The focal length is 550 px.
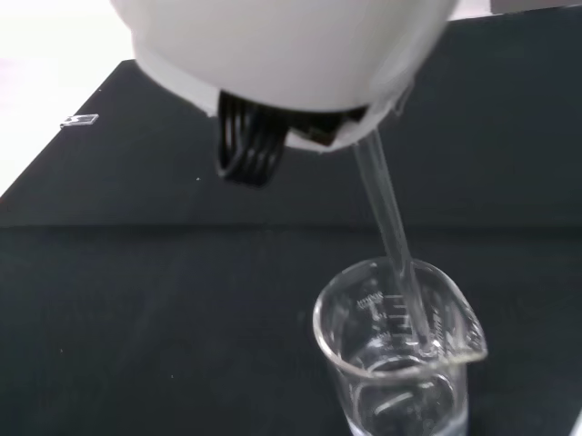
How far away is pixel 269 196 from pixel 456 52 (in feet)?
0.885

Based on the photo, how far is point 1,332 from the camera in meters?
0.435

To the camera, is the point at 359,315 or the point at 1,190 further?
the point at 1,190

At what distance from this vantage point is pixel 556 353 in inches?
12.64

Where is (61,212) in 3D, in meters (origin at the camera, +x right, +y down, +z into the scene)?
(-0.223, -0.007, 0.537)

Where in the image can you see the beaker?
[397, 351]

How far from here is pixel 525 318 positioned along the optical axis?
34.2 cm

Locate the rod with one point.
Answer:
(390,238)

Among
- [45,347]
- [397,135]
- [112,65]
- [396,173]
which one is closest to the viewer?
[45,347]

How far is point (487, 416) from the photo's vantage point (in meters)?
0.304

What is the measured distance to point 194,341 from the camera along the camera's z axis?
0.386m

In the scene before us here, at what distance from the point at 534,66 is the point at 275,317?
357 millimetres

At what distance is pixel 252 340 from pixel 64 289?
0.589ft

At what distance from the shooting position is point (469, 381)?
0.320 meters

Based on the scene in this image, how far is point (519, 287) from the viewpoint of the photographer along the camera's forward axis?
35.9cm

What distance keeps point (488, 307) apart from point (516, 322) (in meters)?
0.019

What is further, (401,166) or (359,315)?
(401,166)

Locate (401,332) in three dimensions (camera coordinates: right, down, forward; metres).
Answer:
(0.058, 0.062, 0.301)

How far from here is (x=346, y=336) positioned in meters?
0.284
